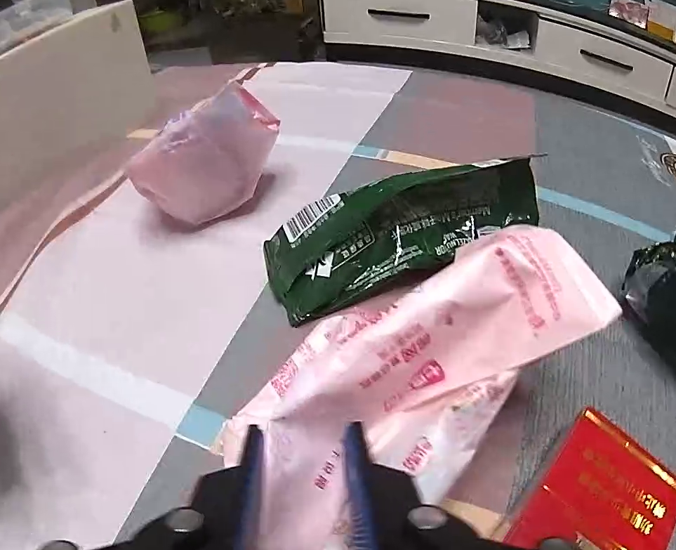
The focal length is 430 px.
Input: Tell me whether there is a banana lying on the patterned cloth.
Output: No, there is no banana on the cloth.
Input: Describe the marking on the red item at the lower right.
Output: It has gold-coloured characters printed on its red surface.
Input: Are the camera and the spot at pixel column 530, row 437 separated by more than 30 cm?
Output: No
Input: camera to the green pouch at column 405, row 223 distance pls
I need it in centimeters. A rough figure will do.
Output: It's roughly 19 cm from the lens.
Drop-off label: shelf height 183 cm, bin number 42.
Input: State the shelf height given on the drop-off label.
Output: The shelf height is 183 cm.
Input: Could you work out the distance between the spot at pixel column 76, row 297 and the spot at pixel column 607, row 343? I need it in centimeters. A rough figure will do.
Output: approx 27 cm
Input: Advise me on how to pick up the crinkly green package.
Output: Pinch it gently without crushing it.
